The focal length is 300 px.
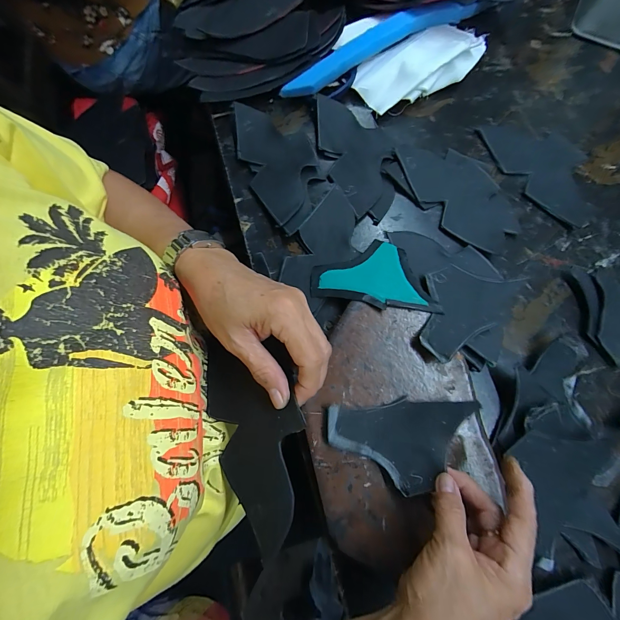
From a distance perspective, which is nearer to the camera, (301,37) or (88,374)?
(88,374)

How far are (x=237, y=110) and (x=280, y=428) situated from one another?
38.7cm

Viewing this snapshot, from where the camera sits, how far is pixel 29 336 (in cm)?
14.6

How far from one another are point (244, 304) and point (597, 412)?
0.38 metres

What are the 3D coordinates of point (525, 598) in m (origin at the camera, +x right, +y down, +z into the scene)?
(0.145, 0.194, 0.199)

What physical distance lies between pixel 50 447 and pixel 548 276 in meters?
0.47

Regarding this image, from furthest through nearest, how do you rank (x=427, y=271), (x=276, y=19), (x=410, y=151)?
(x=276, y=19)
(x=410, y=151)
(x=427, y=271)

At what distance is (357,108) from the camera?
402mm

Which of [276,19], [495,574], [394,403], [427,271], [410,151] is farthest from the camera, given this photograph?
[276,19]

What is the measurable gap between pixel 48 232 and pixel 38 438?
0.11 m

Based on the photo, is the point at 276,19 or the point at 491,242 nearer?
the point at 491,242

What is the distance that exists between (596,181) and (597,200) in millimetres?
27

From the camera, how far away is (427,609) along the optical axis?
19.8 centimetres

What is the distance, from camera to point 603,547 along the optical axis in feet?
0.95

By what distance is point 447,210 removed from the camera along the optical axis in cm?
35.9

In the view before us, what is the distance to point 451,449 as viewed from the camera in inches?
11.61

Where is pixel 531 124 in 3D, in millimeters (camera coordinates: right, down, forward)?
(293, -246, 391)

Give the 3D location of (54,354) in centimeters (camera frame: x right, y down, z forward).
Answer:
(-13.2, 2.3, 15.3)

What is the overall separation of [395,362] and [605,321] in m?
0.24

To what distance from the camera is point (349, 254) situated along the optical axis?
34.3 centimetres

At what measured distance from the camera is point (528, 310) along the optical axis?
1.114 feet

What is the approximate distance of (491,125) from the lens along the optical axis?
0.39m

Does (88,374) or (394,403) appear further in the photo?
(394,403)
